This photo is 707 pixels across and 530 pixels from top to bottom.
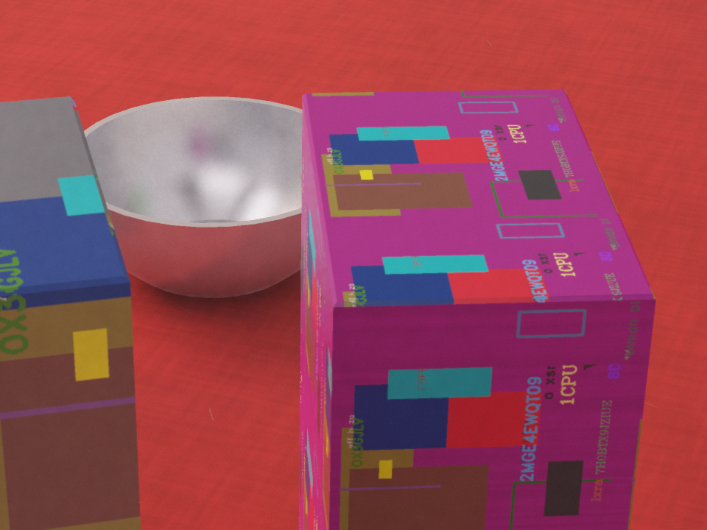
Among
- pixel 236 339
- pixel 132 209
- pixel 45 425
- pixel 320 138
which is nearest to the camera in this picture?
pixel 45 425

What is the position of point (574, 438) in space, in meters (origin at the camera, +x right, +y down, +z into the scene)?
(0.045, 0.035, 0.388)

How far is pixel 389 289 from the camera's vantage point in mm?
372

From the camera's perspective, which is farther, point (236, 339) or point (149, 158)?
point (149, 158)

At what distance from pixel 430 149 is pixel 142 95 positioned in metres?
0.436

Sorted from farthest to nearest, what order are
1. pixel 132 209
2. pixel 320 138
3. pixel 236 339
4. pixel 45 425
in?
1. pixel 132 209
2. pixel 236 339
3. pixel 320 138
4. pixel 45 425

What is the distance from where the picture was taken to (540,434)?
38.6 centimetres

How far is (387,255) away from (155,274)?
29.3 centimetres

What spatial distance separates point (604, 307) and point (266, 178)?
375 mm

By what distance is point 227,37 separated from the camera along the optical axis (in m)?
0.904

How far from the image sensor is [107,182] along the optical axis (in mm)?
716

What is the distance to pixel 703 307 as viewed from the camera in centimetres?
69.5

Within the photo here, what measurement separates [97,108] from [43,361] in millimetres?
548

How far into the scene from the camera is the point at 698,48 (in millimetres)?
905

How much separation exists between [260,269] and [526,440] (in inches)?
11.34

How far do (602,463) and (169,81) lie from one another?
50.2 centimetres

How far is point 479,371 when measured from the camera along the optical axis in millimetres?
378

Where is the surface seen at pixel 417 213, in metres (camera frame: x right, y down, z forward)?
(0.013, -0.011, 0.400)

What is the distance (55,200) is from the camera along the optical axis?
0.312m

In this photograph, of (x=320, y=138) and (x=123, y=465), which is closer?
(x=123, y=465)

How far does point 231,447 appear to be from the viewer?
612 mm

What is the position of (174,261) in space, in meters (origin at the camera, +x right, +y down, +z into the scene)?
(-0.061, -0.001, 0.657)
